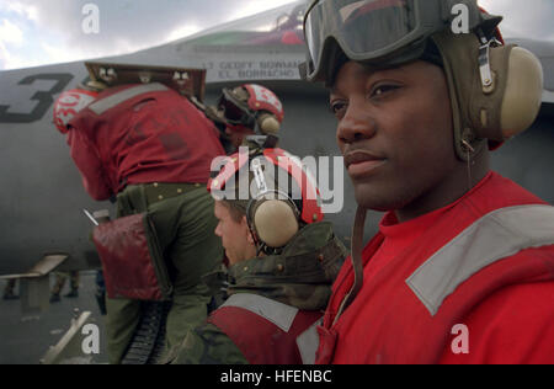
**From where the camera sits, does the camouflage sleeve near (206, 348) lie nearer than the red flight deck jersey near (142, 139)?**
Yes

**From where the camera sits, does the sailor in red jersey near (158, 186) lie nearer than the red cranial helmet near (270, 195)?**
No

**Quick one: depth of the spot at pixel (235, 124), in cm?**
210.0 cm

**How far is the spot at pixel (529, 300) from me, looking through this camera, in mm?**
668 mm

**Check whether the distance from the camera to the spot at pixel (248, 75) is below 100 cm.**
No

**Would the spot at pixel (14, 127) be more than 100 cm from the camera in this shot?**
Yes

